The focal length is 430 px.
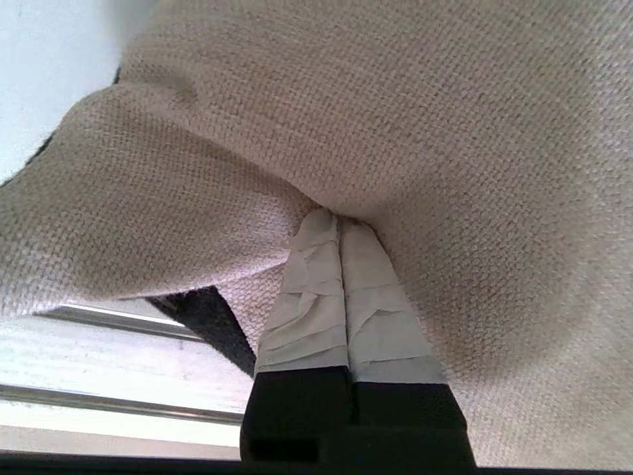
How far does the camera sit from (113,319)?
194 mm

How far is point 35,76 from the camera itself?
0.165 meters

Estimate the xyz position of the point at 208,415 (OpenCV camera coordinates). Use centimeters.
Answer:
(-5.5, 9.1, 21.4)

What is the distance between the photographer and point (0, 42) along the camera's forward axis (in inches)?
6.28

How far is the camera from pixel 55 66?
167 millimetres

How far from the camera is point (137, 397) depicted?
202 millimetres

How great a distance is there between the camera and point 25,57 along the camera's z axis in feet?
0.535

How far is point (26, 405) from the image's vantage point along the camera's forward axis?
0.186 m

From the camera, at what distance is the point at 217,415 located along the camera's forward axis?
215 mm

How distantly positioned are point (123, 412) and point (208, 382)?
4.2cm

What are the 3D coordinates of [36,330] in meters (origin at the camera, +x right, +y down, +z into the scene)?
(-0.126, 0.042, 0.184)

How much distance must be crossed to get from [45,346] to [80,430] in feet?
0.149

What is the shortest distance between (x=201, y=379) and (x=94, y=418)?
0.053 metres

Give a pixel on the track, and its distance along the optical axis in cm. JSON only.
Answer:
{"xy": [35, 356], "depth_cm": 18.5}

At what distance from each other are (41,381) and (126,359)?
0.038m
